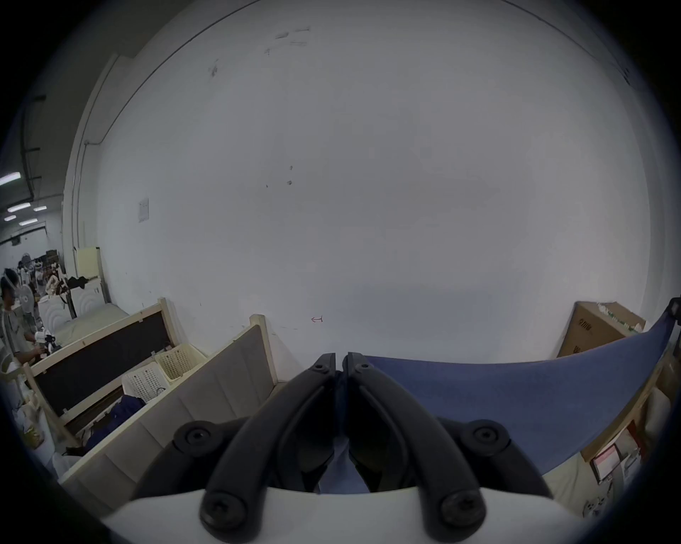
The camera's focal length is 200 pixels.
Who is nearer to the camera, the spot at pixel [443, 183] or the spot at pixel [421, 357]? The spot at pixel [443, 183]
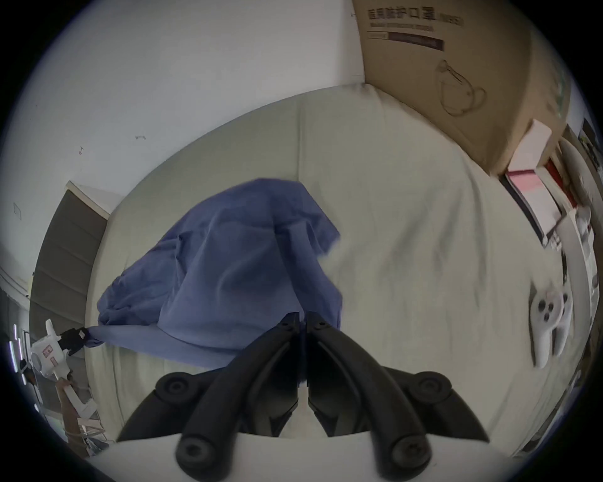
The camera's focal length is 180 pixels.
Who is nearer to the camera, the spot at pixel [379, 200] or the spot at pixel [318, 325]? The spot at pixel [318, 325]
